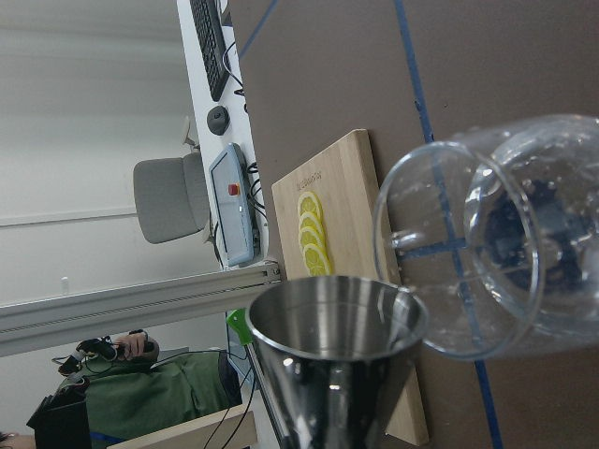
<question>depth of the spot at (538, 83)</question>
<answer>It's about 29.7 centimetres away.</answer>
<question>Give the depth of the spot at (258, 269) relative to the camera.</question>
<answer>68.9 centimetres, roughly.</answer>
<question>What is the distance between the camera and the spot at (142, 185)?</question>
<answer>210.4 centimetres.</answer>
<question>What distance separates the spot at (181, 427) from the camera?</question>
<answer>I'd say 123.0 centimetres.</answer>
<question>What's the depth of the spot at (364, 20) in this frame?</question>
<answer>I'd estimate 45.3 centimetres.</answer>
<question>Measure the straight-line distance from the spot at (181, 427) to the spot at (364, 20).</question>
<answer>They're about 117.5 centimetres apart.</answer>
<question>From the camera's point of view, how much farther is the spot at (337, 273) than the spot at (285, 421)?</question>
<answer>33.5 centimetres behind.</answer>
<question>Roughly how far is the spot at (285, 421) from the spot at (538, 83) in the actual scene?</question>
<answer>Looks like 27.1 centimetres.</answer>
